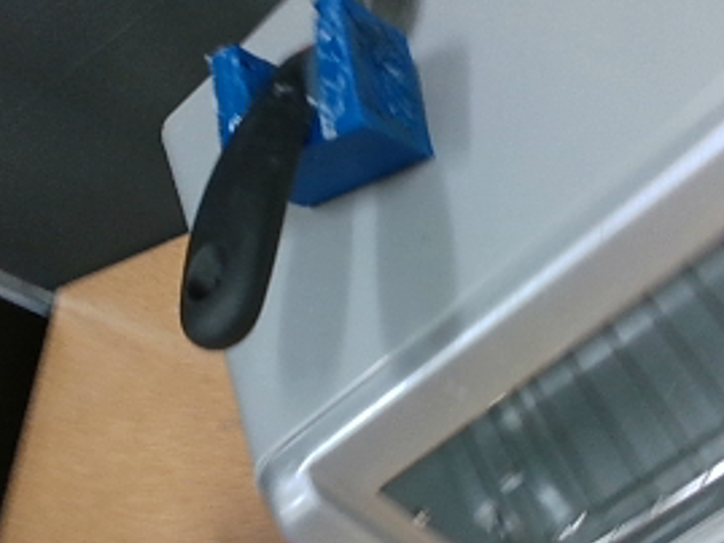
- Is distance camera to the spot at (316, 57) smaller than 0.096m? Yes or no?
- no
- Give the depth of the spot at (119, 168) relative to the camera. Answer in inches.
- approx. 26.9in
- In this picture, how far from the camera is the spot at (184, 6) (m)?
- approx. 0.555m
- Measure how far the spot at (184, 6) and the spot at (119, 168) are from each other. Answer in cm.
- approx. 17.7cm
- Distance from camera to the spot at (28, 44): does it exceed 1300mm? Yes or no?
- no
